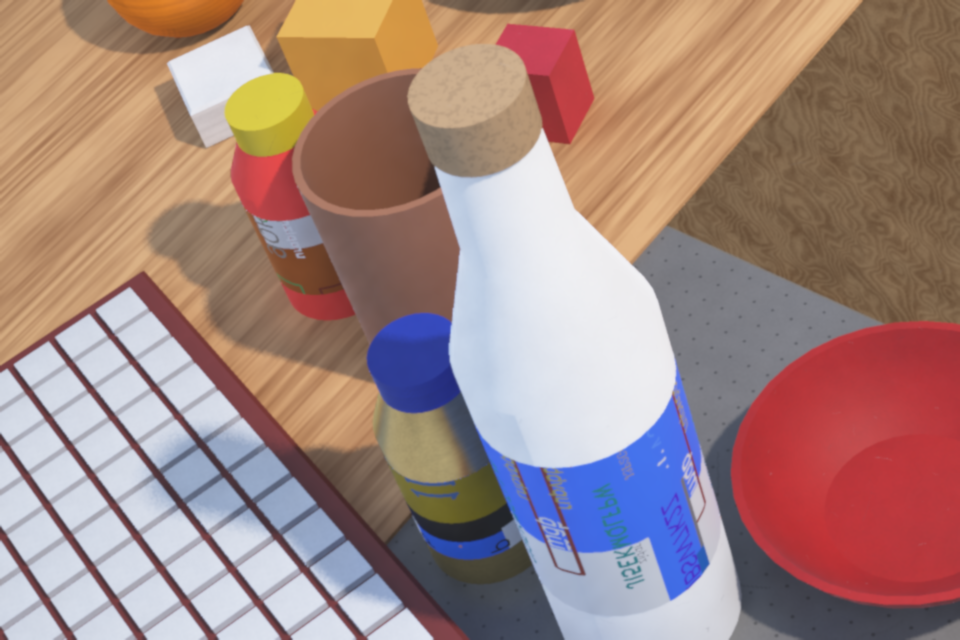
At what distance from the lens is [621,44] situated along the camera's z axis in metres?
0.845

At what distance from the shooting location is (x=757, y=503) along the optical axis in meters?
0.645

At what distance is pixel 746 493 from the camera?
0.642 m

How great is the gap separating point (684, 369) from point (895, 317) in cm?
73.3

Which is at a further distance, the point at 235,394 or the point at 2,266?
the point at 2,266

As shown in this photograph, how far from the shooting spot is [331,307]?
775mm

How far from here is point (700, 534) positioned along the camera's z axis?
604 millimetres

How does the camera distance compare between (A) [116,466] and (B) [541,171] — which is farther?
(A) [116,466]

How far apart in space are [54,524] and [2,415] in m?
0.064

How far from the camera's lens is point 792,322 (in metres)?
0.723

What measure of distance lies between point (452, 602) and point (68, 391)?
18.4 centimetres

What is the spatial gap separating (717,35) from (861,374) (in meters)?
0.211

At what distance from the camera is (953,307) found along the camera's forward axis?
1.361 m

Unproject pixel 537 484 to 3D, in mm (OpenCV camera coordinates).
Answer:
(16, 46, 567)

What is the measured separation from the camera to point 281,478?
711 mm

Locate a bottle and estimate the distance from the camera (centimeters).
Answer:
[570,374], 53.5 centimeters

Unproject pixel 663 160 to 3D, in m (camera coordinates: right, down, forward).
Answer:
(0.072, -0.063, 0.792)

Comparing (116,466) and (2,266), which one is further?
(2,266)
